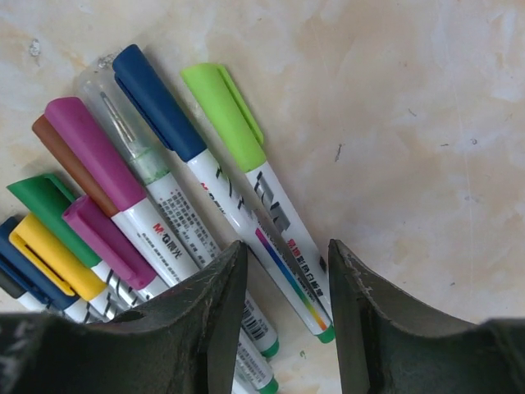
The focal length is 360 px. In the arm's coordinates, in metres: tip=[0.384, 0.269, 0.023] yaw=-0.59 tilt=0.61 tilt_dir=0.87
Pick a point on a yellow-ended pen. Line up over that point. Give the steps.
Yellow-ended pen: at (34, 241)
Spot straight below the gripper: (287, 248)
Offset right in the picture ~ -0.097 m
Offset up in the picture ~ 0.007 m
Picture right, in the arm's axes = (cos(yaw), sin(yaw)) = (cos(-0.59), sin(-0.59)) = (0.831, -0.556)
Picture up, in the arm's axes = (-sin(yaw), cos(yaw)) = (0.556, 0.831)
Move = offset right * picture right + offset up * picture up = -0.097 * (0.831, -0.556) + 0.007 * (0.556, 0.831) = (-0.077, 0.060) m
New position = tip + move = (0.384, 0.269) + (-0.077, 0.060) = (0.307, 0.329) m
Distance to move = sqrt((-0.077)**2 + 0.060**2) = 0.098 m
Lined up before moving (within 0.02 m)? 0.098 >= 0.02, so no
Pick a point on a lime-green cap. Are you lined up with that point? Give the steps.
Lime-green cap: at (206, 77)
Spot straight below the gripper: (287, 248)
Offset right in the picture ~ -0.029 m
Offset up in the picture ~ 0.067 m
Picture right, in the arm's axes = (cos(yaw), sin(yaw)) = (cos(-0.59), sin(-0.59)) = (0.831, -0.556)
Picture up, in the arm's axes = (-sin(yaw), cos(yaw)) = (0.556, 0.831)
Move = offset right * picture right + offset up * picture up = -0.029 * (0.831, -0.556) + 0.067 * (0.556, 0.831) = (0.013, 0.072) m
New position = tip + move = (0.384, 0.269) + (0.013, 0.072) = (0.397, 0.341) m
Distance to move = sqrt(0.013**2 + 0.072**2) = 0.073 m
Lined up (within 0.02 m)? 0.073 >= 0.02, so no
